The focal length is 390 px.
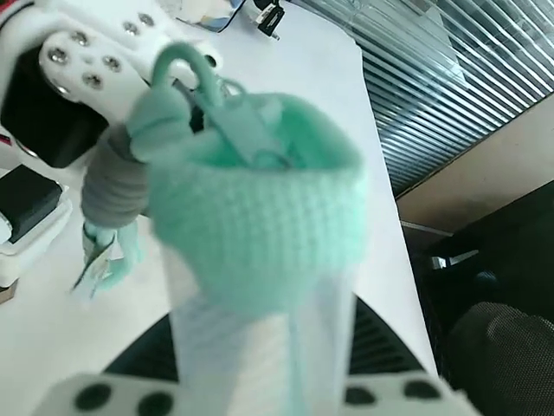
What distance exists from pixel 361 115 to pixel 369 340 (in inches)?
20.29

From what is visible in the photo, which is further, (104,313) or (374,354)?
(104,313)

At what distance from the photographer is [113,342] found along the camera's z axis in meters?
0.302

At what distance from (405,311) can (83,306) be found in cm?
36.7

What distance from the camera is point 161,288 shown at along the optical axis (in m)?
0.334

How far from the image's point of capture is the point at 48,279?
0.945 feet

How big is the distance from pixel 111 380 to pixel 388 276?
451 millimetres

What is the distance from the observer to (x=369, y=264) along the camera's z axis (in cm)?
48.0

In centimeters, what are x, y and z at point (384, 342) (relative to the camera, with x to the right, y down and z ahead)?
(2.3, 3.2, 9.3)

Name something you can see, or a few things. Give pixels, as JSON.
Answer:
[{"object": "pouch", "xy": [259, 208]}]

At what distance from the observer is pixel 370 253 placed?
0.487 meters

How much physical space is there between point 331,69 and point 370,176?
16.8 cm

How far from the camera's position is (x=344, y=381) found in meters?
0.080

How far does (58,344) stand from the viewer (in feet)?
0.918

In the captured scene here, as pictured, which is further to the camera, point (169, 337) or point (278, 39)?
point (278, 39)

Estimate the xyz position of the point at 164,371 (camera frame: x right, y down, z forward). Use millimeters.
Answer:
(-25, 34, 81)

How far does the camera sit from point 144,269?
0.329 m

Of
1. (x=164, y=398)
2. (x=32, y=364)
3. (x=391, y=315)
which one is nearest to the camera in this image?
(x=164, y=398)
